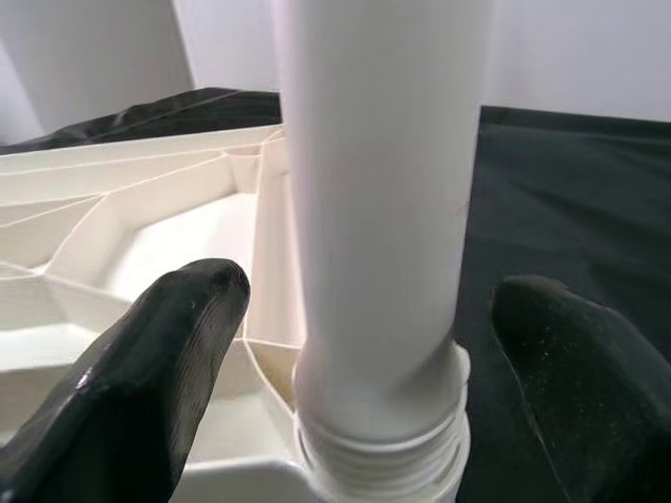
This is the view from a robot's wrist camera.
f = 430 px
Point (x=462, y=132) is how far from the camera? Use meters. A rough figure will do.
0.07m
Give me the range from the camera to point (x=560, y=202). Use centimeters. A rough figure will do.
34cm
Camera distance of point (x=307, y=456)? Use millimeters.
99mm
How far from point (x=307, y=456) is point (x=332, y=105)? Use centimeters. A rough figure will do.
8cm
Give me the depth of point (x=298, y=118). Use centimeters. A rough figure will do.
7cm
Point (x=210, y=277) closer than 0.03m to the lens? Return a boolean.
false
